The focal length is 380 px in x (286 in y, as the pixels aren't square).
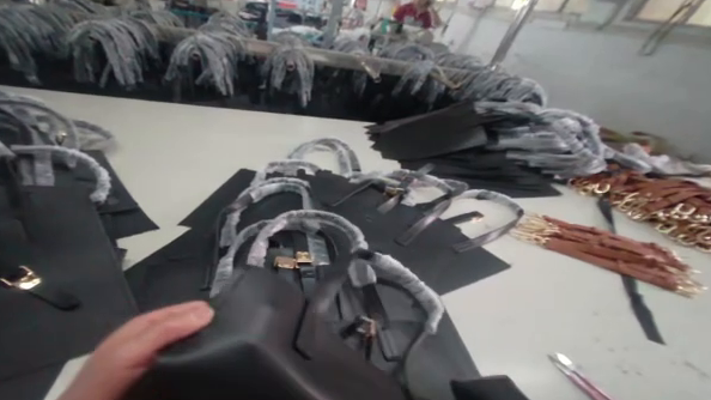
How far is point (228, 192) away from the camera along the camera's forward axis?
0.760 m

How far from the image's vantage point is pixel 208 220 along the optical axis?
63.8 cm

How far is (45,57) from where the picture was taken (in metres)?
1.163

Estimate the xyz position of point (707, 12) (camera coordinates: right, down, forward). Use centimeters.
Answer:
(259.9, -185.0, 309.7)

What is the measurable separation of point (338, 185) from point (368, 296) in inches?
13.78

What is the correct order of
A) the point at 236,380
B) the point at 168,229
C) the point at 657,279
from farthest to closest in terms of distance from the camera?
the point at 657,279 > the point at 168,229 > the point at 236,380

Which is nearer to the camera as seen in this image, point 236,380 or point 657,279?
point 236,380

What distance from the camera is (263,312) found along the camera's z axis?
26.4 centimetres

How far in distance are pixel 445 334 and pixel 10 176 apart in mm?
661

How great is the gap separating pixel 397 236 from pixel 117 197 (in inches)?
19.46

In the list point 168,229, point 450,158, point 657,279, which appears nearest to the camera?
point 168,229

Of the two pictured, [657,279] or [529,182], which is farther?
[529,182]

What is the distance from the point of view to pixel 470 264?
0.659 metres

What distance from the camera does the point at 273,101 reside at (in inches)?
61.01

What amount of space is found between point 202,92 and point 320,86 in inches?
29.70

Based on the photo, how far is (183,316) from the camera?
24.2 centimetres

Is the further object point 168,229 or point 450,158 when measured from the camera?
point 450,158

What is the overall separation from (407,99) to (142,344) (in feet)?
6.282

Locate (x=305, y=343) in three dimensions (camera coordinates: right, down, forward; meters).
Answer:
(-0.038, 0.141, 0.270)

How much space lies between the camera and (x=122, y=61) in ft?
3.887

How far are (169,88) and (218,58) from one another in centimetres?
21.5

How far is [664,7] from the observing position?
3.353 m

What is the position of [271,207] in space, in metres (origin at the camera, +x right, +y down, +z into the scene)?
(-0.153, 0.017, 0.664)
